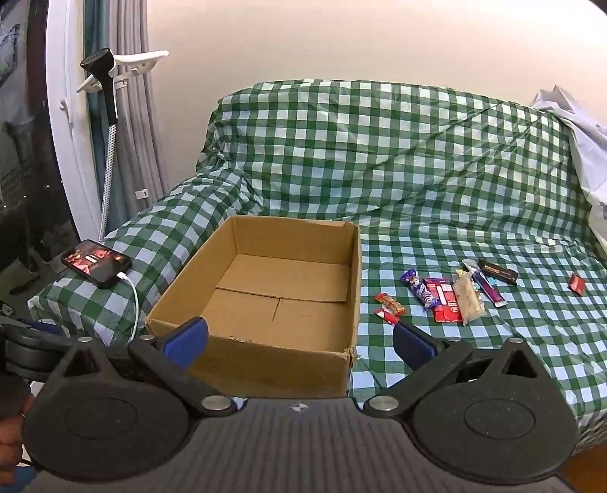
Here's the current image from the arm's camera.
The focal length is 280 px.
Range to the spot at pixel [311, 223]?
58.8 cm
Range to the spot at pixel [109, 147]?
69.3 cm
Range to the spot at pixel [240, 201]?
77.3 cm
Range to the spot at pixel [183, 390]?
6.0 cm
Range to the spot at pixel [301, 470]?
3.8 cm
